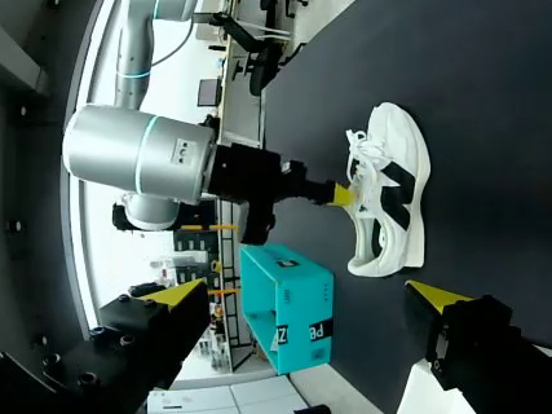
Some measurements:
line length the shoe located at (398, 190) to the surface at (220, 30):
360.5 cm.
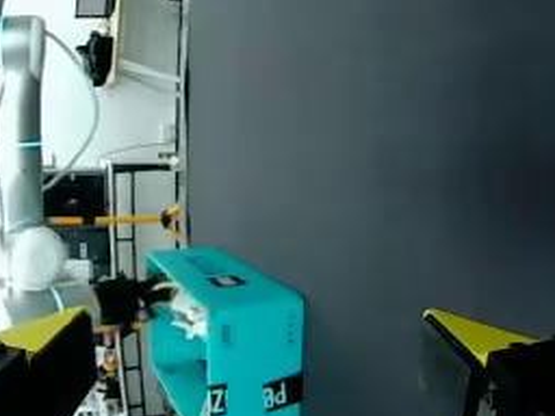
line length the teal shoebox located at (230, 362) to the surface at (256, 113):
43.1 cm.
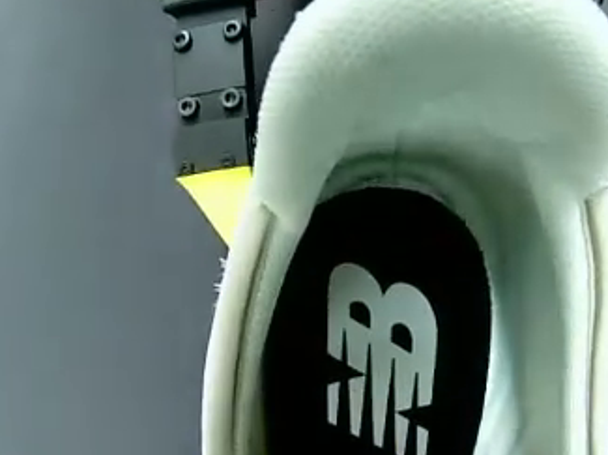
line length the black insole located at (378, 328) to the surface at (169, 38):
17.4 cm.
